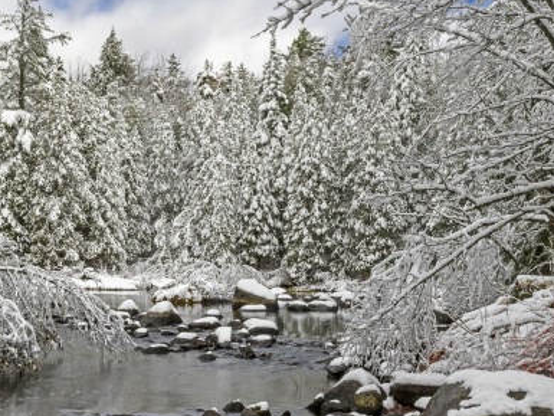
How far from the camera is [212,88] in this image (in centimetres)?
5655

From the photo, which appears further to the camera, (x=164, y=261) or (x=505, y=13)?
(x=164, y=261)

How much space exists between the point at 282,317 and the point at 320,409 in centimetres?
1461

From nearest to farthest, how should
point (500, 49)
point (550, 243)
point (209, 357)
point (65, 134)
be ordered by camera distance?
point (500, 49), point (550, 243), point (209, 357), point (65, 134)

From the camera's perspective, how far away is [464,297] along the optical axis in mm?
10162

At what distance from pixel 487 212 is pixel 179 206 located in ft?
143

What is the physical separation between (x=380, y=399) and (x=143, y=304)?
831 inches

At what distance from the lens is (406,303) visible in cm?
820

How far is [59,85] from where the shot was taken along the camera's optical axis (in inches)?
1380

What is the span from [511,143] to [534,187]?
1039 millimetres

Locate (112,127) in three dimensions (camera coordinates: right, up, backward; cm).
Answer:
(-1102, 537, -4625)

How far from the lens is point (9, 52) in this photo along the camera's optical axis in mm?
31359

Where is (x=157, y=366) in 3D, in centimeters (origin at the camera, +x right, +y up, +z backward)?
(-275, -356, -1598)

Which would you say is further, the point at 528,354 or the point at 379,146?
the point at 379,146

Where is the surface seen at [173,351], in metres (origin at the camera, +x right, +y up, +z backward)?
(-2.71, -3.65, -18.08)

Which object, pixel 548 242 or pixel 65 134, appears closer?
pixel 548 242

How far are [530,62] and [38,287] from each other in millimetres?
9451

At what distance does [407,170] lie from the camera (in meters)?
9.10

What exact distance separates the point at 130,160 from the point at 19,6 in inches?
779

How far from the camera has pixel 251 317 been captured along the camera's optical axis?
26360mm

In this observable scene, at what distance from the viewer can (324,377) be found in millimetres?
15190

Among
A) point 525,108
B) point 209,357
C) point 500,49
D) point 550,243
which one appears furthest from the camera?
point 209,357

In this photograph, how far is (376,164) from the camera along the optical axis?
34216 millimetres
